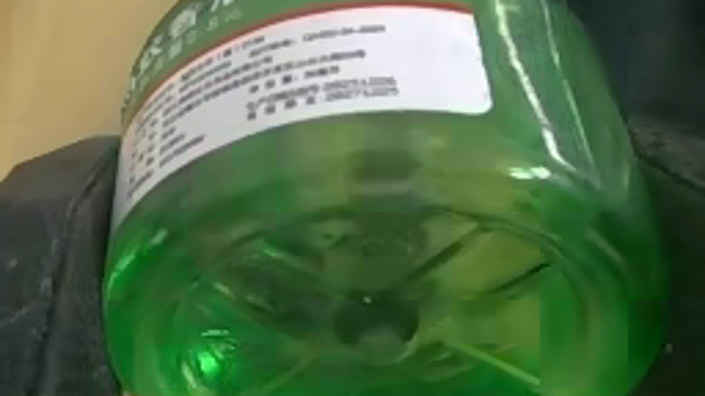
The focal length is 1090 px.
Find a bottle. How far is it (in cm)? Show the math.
Location: (389, 270)
Edge pixels: (119, 178), (640, 178)
Size in the image = 640 - 119 = 521 px
True size: about 3.9 cm
Distance = focal length * true size / size in the image = 1090 * 3.9 / 521 = 8.2 cm
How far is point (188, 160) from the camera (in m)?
0.078
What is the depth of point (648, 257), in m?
0.077
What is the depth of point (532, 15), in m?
0.086
